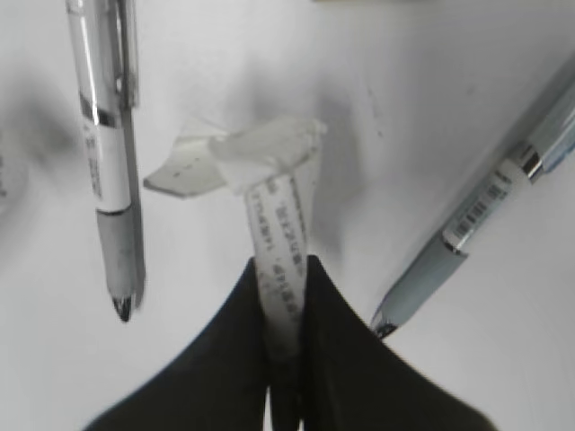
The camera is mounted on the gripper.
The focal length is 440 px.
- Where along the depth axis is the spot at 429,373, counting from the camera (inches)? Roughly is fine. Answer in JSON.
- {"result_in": 7}
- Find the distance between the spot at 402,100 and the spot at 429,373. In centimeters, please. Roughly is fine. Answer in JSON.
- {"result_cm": 12}
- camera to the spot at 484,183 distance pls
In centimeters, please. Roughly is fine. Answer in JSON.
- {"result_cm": 14}
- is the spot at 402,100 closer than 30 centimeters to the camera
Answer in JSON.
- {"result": true}
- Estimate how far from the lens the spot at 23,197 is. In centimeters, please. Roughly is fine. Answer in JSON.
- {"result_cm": 16}
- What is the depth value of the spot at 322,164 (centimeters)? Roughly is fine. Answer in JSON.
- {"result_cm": 14}
